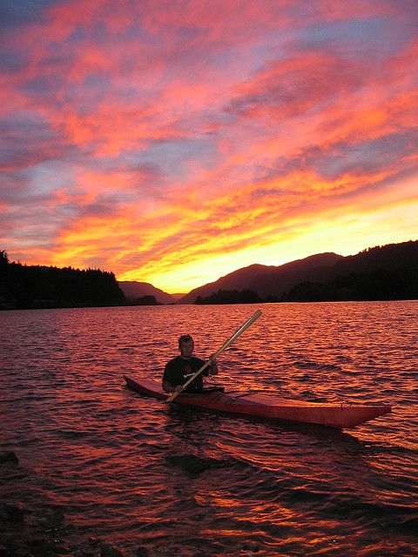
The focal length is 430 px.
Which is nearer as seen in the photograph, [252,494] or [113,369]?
[252,494]

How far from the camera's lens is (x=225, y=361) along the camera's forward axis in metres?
23.2

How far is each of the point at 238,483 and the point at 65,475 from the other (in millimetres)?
3044

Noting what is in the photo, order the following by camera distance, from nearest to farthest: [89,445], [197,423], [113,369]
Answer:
[89,445]
[197,423]
[113,369]

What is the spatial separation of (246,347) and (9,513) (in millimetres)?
25064

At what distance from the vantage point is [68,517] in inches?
235

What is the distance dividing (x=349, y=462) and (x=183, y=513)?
11.2ft

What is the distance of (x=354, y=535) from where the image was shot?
5.34 metres

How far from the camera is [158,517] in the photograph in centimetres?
594

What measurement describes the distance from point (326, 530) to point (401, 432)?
15.3 ft

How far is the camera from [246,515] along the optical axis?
5875 millimetres

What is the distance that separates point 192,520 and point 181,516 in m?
0.18

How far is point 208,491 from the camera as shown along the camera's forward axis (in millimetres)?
6738

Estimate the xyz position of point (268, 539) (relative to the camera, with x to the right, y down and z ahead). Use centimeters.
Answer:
(73, 318, 526)

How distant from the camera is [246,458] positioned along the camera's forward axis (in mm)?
8164

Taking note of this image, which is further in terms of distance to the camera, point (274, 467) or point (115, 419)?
point (115, 419)

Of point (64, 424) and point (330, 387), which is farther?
point (330, 387)

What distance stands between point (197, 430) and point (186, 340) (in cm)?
250

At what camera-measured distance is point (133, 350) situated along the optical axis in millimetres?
30125

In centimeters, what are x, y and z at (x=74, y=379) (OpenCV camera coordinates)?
(-559, 421, 1791)

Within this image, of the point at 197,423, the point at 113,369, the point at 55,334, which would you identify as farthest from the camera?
the point at 55,334

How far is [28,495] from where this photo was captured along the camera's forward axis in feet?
21.9

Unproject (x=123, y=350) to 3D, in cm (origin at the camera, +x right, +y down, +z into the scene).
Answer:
(-601, 504, 3022)
